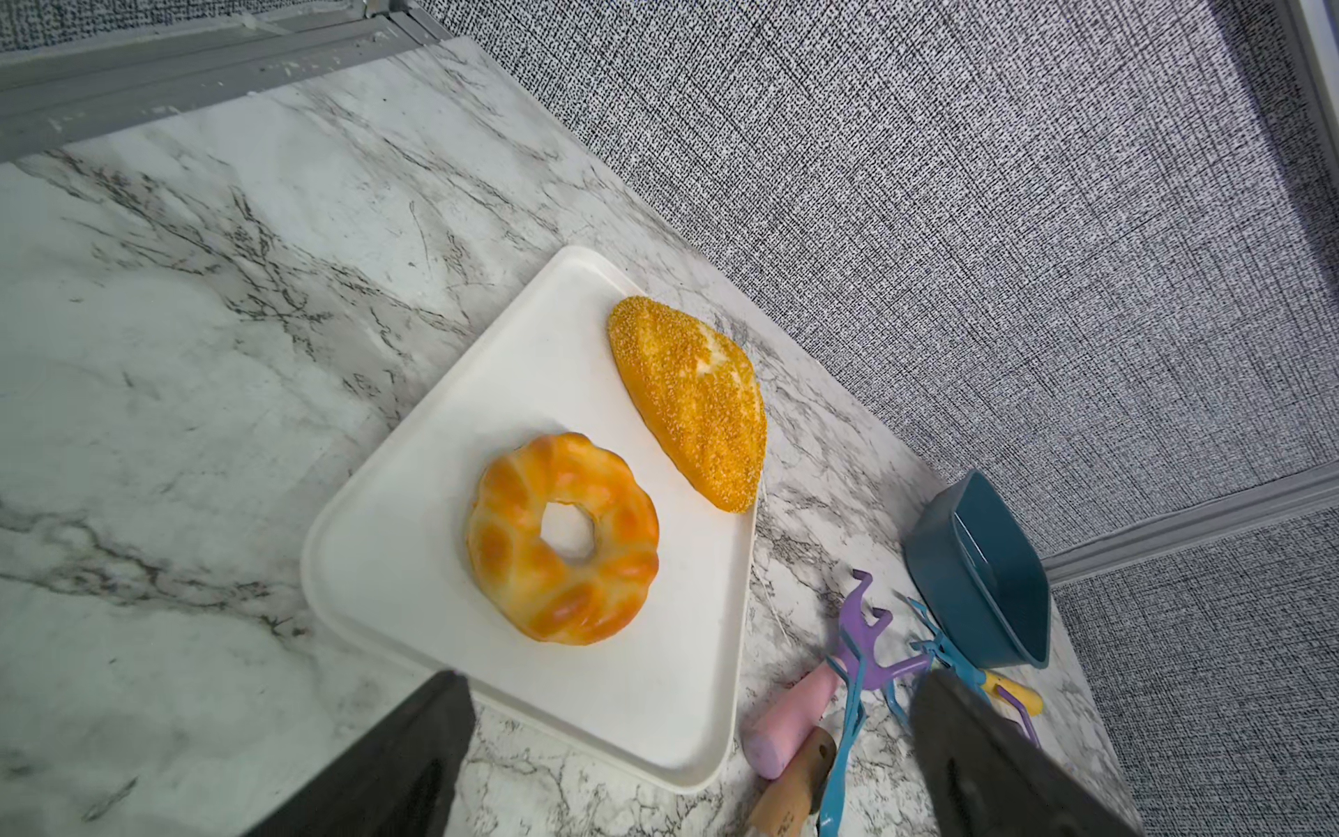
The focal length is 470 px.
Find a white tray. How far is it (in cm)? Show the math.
Pixel: (634, 695)
Edge pixels: (422, 401), (736, 685)
Size in the image = sqrt((736 - 422)^2 + (685 - 401)^2) = 423 px
Physical size: about 22.4 cm
Distance = focal length * physical size / size in the image = 470 * 22.4 / 423 = 24.9 cm
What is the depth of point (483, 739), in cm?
18.9
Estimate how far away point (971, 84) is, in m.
0.446
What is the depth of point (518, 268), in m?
0.331
